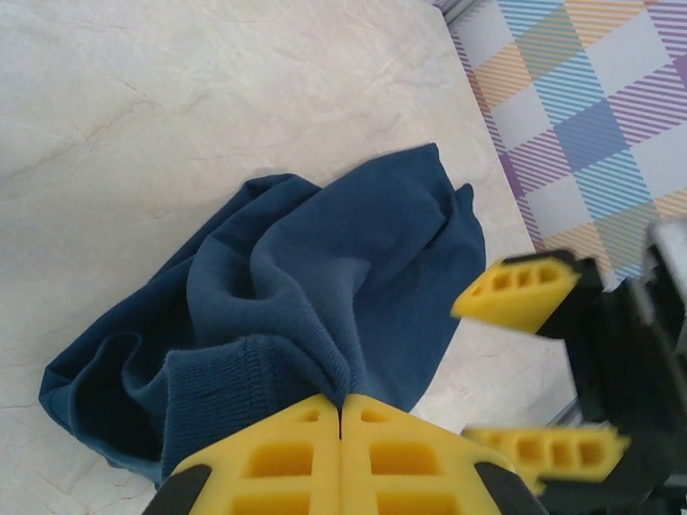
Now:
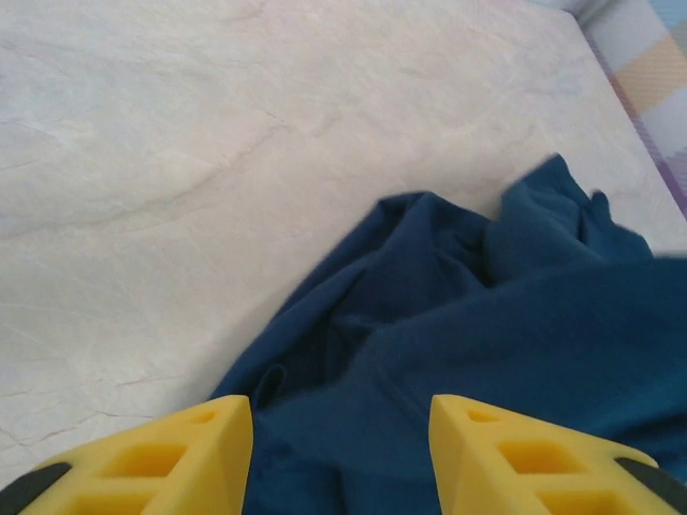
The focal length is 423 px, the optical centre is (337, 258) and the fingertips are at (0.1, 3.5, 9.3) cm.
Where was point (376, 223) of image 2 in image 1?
[240, 206]
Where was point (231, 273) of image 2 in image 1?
[85, 255]
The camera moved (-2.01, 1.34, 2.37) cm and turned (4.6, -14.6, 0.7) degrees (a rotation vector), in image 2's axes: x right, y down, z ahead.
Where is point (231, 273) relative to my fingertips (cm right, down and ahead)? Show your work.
In image 1: (85, 255)
Lens distortion: small, but there's too little parallax to triangulate reliably
Estimated depth ≈ 29.3 cm
Right of the camera = (x - centre x) × depth / focal length = (231 - 337) × 29.3 / 423 = -7.3 cm
Down from the camera = (y - centre y) × depth / focal length = (273 - 258) × 29.3 / 423 = 1.0 cm
Offset = (right, down, depth) - fingertips = (-7.3, 1.0, 29.3) - (0.1, 3.5, 9.3) = (-7.4, -2.5, 20.0) cm
Between the fingers? no
